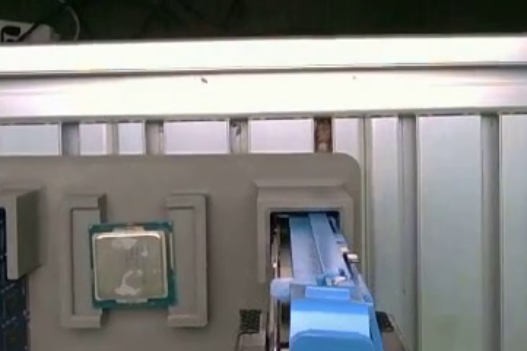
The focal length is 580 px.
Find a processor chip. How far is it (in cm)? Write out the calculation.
Pixel: (132, 272)
Edge pixels: (129, 225), (134, 306)
Size in the image = sqrt((134 - 129)^2 + (306 - 225)^2) = 81 px
Physical size ≈ 3.6 cm
Depth = focal length * physical size / size in the image = 580 * 3.6 / 81 = 25.8 cm
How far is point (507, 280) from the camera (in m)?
0.28
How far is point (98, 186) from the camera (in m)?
0.26
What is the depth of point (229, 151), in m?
0.27
